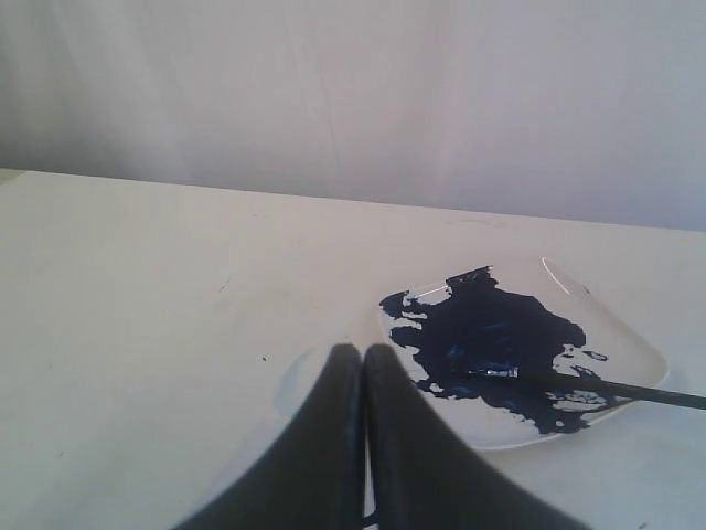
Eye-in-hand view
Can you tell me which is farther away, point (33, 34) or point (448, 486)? point (33, 34)
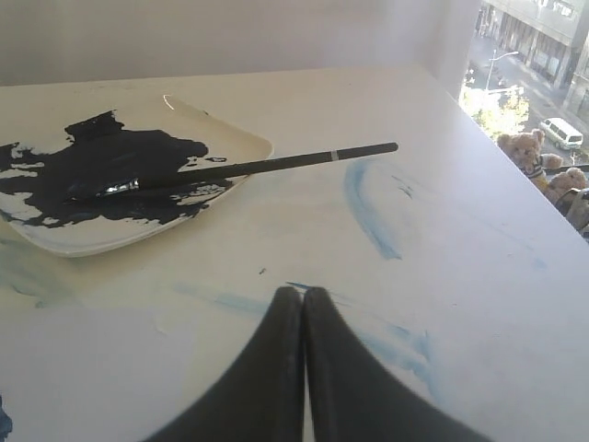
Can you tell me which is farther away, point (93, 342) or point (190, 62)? point (190, 62)
